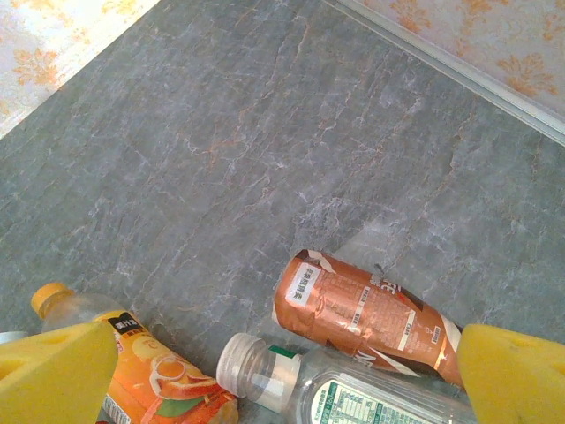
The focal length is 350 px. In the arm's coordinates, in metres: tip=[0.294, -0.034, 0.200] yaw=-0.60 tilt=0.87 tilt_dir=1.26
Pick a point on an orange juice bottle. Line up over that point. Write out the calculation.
Orange juice bottle: pixel (150, 375)
Where the gripper would land: (353, 340)
Error right in the image ≈ -0.140 m
Error up in the image ≈ -0.024 m
Image right, in the arm's axes = (cos(yaw), sin(yaw)) = (cos(-0.60), sin(-0.60)) = (0.825, -0.565)
Image up, in the arm's axes = (-sin(yaw), cos(yaw)) = (0.565, 0.825)
Move = error right × image right + error up × image up = -0.140 × (0.825, -0.565) + (-0.024) × (0.565, 0.825) = (-0.129, 0.059) m
Target = tip + move = (0.294, -0.034) + (-0.129, 0.059) = (0.165, 0.025) m
Distance to move = √((-0.129)² + 0.059²) = 0.142 m
Lined up before the move (within 0.02 m)? 0.142 ≥ 0.02, so no
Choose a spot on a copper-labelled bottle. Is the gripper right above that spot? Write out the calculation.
Copper-labelled bottle: pixel (362, 317)
Where the gripper would land: (353, 340)
Error right in the image ≈ 0.007 m
Error up in the image ≈ 0.013 m
Image right, in the arm's axes = (cos(yaw), sin(yaw)) = (cos(-0.60), sin(-0.60)) = (0.825, -0.565)
Image up, in the arm's axes = (-sin(yaw), cos(yaw)) = (0.565, 0.825)
Move = error right × image right + error up × image up = 0.007 × (0.825, -0.565) + 0.013 × (0.565, 0.825) = (0.013, 0.007) m
Target = tip + move = (0.294, -0.034) + (0.013, 0.007) = (0.307, -0.027) m
Distance to move = √(0.013² + 0.007²) = 0.015 m
Lined up (within 0.02 m)? 0.015 < 0.02, so yes
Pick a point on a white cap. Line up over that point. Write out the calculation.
White cap: pixel (234, 363)
Where the gripper would land: (353, 340)
Error right in the image ≈ -0.081 m
Error up in the image ≈ -0.014 m
Image right, in the arm's axes = (cos(yaw), sin(yaw)) = (cos(-0.60), sin(-0.60)) = (0.825, -0.565)
Image up, in the arm's axes = (-sin(yaw), cos(yaw)) = (0.565, 0.825)
Move = error right × image right + error up × image up = -0.081 × (0.825, -0.565) + (-0.014) × (0.565, 0.825) = (-0.075, 0.034) m
Target = tip + move = (0.294, -0.034) + (-0.075, 0.034) = (0.219, 0.000) m
Distance to move = √((-0.075)² + 0.034²) = 0.082 m
Lined up before the move (within 0.02 m)? 0.082 ≥ 0.02, so no
